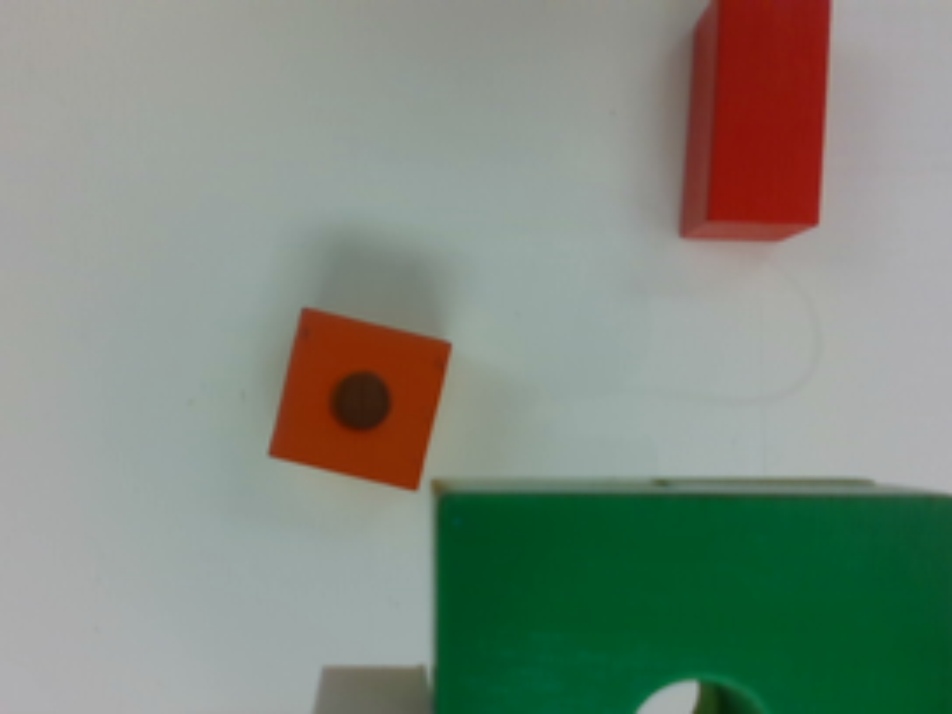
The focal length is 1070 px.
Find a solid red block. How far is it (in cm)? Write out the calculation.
Pixel: (761, 50)
Opposite edges: (692, 115), (825, 123)
Size in the image = sqrt((825 - 692)^2 + (123 - 115)^2) = 133 px
True size: about 3.2 cm
Depth = focal length * true size / size in the image = 1070 * 3.2 / 133 = 25.7 cm
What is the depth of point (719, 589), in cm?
10.8
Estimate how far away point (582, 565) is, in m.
0.107
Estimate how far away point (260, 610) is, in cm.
29.2
